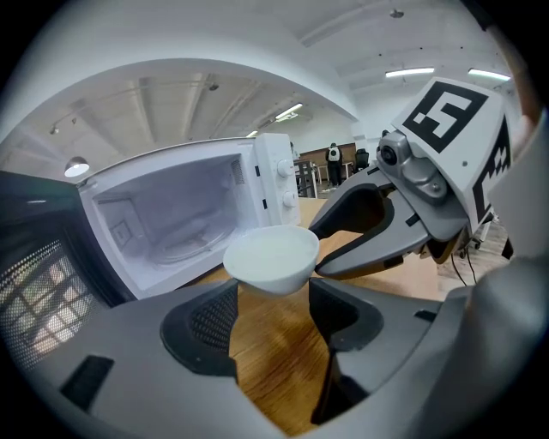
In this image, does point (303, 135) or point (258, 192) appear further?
point (303, 135)

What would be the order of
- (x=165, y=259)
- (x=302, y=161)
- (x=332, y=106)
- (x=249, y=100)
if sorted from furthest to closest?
(x=249, y=100), (x=332, y=106), (x=302, y=161), (x=165, y=259)

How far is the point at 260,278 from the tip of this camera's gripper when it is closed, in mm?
28

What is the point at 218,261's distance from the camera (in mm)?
252

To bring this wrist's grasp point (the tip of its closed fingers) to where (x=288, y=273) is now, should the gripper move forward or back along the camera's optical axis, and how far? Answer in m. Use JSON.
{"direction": "back", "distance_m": 0.019}

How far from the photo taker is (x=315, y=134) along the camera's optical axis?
162.86 inches

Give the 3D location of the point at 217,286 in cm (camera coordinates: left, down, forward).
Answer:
(3.4, 4.2, 7.0)

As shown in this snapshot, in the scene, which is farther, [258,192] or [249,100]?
[249,100]

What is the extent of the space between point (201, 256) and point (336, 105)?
342.9 centimetres

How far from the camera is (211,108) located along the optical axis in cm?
281.1

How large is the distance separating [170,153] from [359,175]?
0.895 feet

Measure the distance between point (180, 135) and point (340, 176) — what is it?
5502mm

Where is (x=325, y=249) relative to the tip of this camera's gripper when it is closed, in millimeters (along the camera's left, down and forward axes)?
(-103, 15, 152)

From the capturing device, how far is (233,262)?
107mm

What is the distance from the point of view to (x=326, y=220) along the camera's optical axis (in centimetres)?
14.5

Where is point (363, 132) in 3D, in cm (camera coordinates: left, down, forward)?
(-284.5, -273.0, 319.3)

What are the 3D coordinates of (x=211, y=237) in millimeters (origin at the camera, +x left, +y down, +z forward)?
(156, 48, 306)

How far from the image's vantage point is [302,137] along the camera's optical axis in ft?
14.585

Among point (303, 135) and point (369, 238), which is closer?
point (369, 238)

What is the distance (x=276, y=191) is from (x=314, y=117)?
525.7 centimetres

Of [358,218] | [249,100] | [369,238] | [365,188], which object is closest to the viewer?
[369,238]

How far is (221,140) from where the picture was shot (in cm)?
21.5

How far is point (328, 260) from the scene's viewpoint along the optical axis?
11.0 centimetres

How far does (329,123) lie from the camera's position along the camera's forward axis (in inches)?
146.07

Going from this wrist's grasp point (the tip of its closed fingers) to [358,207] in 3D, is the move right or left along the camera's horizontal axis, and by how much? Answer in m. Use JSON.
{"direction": "right", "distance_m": 0.089}

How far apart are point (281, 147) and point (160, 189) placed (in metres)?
0.401

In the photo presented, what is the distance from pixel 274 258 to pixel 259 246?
1.9 centimetres
